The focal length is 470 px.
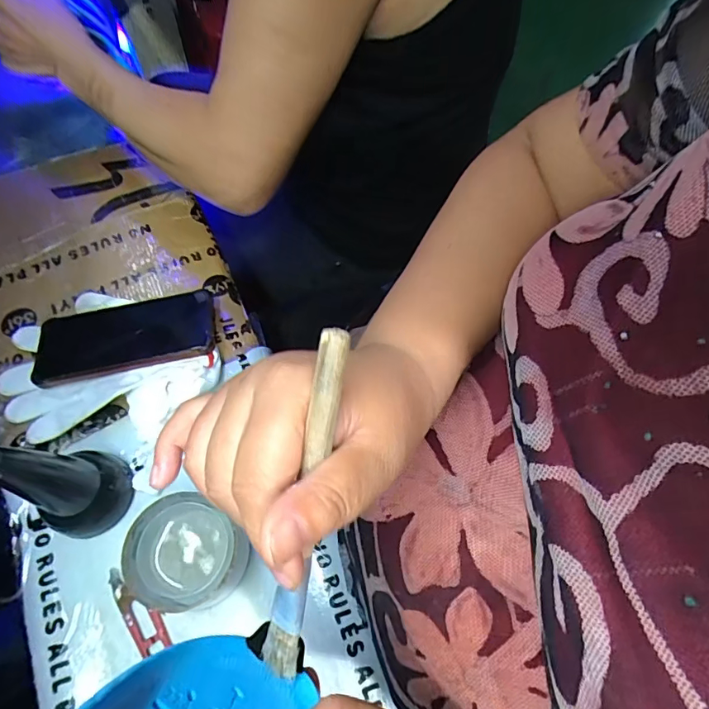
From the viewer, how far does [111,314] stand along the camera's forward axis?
1.577 feet

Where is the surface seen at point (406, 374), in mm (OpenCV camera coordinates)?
(24, 9, 213)

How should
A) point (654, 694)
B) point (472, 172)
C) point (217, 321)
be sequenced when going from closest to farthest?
point (654, 694), point (472, 172), point (217, 321)

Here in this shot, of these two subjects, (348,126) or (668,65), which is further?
(348,126)

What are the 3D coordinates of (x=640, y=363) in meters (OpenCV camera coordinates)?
(0.101, 0.003, 0.165)

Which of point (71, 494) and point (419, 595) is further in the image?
point (71, 494)

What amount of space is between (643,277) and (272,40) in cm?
41.5

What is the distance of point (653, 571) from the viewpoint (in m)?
0.146

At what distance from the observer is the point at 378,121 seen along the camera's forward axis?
589mm

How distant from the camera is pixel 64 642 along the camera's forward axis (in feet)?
1.166

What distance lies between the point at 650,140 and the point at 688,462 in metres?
0.161

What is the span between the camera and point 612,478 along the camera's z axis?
0.162 m

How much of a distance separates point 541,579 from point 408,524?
0.092 m

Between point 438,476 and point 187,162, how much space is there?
0.382 m

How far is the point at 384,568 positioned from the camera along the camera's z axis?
0.910 ft

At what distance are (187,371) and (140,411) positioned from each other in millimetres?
56

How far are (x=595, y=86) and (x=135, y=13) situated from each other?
3.823ft

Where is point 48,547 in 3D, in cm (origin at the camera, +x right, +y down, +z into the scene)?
(-25.2, 15.9, 38.5)

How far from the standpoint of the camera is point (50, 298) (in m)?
0.501

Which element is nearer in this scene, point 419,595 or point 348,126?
point 419,595

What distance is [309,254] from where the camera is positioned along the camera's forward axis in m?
0.708

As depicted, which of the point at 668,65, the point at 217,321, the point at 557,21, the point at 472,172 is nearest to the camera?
the point at 668,65

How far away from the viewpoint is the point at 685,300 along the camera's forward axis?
163 mm
